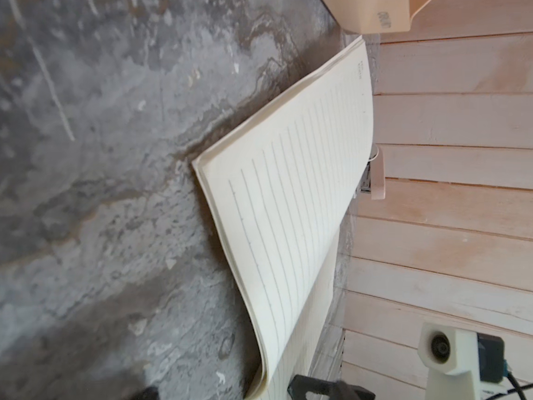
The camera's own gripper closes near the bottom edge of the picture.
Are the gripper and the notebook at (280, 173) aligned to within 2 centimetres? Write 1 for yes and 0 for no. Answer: 0
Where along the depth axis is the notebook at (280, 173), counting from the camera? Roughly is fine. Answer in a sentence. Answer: In this image, the depth of the notebook at (280, 173) is roughly 14 centimetres.
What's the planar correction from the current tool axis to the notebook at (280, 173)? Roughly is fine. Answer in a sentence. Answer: In the gripper's own frame, pointing the fingers straight at the notebook at (280, 173) calls for a shift of 2 centimetres to the right and 4 centimetres up.
